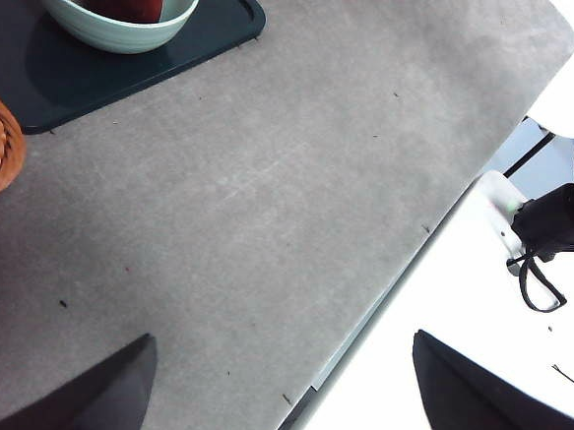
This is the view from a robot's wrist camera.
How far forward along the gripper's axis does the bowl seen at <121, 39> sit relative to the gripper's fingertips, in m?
0.241 m
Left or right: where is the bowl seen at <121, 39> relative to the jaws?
left
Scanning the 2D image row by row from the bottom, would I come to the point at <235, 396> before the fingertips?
yes
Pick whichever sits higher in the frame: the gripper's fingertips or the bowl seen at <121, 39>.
the bowl seen at <121, 39>
